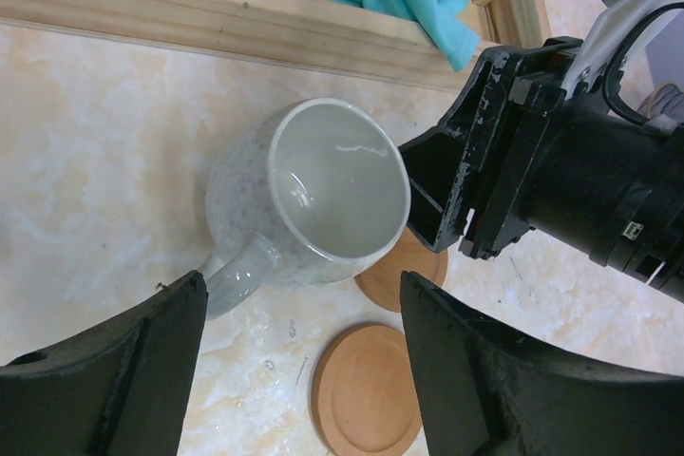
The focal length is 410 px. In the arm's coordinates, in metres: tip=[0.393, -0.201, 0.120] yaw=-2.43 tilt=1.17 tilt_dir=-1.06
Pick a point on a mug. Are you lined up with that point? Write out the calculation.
Mug: pixel (276, 190)
Spot straight below the gripper: (223, 301)
Gap right in the image ~ -0.005 m (as if seen from straight overhead; perspective puts the point's pixel right of the landing spot)
Gap up in the image ~ 0.039 m
Image right, in the arm's axes = (cos(yaw), sin(yaw)) = (cos(-2.43), sin(-2.43)) = (-0.757, -0.653)
Image up, in the arm's axes = (-sin(yaw), cos(yaw)) = (0.653, -0.757)
Move = gap right * image right + gap up * image up = -0.005 * (-0.757, -0.653) + 0.039 * (0.653, -0.757) = (0.029, -0.026) m
New position = tip + move = (0.393, -0.201) + (0.029, -0.026) = (0.422, -0.227) m
Length of the move = sqrt(0.029**2 + (-0.026)**2) = 0.039 m
Lined up (within 0.02 m)? 0.039 >= 0.02, so no
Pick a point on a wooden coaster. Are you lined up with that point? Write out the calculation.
Wooden coaster: pixel (367, 417)
Spot straight below the gripper: (223, 301)
Gap right in the image ~ 0.098 m
Gap up in the image ~ -0.070 m
Image right, in the arm's axes = (cos(yaw), sin(yaw)) = (cos(-2.43), sin(-2.43)) = (-0.757, -0.653)
Image up, in the arm's axes = (-sin(yaw), cos(yaw)) = (0.653, -0.757)
Move = gap right * image right + gap up * image up = 0.098 * (-0.757, -0.653) + (-0.070) * (0.653, -0.757) = (-0.120, -0.011) m
New position = tip + move = (0.393, -0.201) + (-0.120, -0.011) = (0.273, -0.212) m
Length of the move = sqrt((-0.120)**2 + (-0.011)**2) = 0.121 m
Lined up (within 0.02 m)? 0.121 >= 0.02, so no
